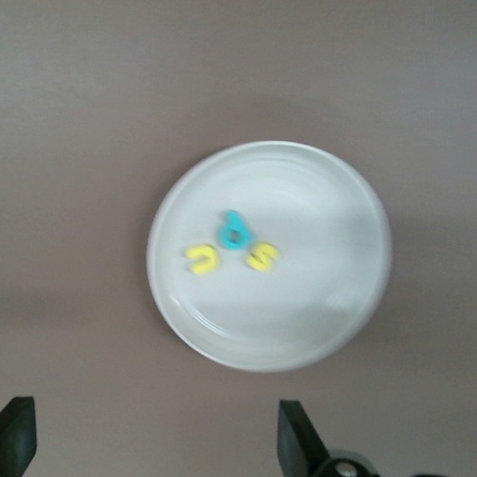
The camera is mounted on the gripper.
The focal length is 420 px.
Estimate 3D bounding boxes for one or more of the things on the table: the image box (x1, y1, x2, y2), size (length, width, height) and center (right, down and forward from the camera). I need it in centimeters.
white plate: [148, 141, 390, 371], [19.8, 19.7, 2.3], [2.4, 2.1, 36.4] cm

